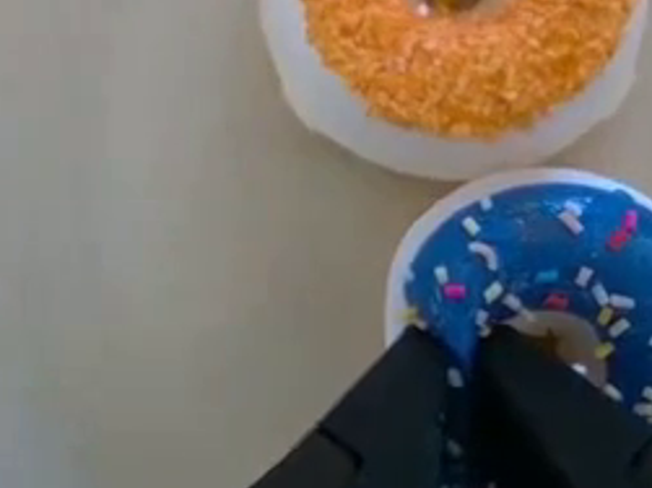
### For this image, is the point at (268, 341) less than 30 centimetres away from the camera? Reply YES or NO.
YES.

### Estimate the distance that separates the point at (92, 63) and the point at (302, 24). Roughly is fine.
Around 3 centimetres.

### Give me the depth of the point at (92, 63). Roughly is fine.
Approximately 12 centimetres.

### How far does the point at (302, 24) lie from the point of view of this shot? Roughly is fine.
Around 10 centimetres.

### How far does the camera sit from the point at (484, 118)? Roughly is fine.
The depth is 10 centimetres.

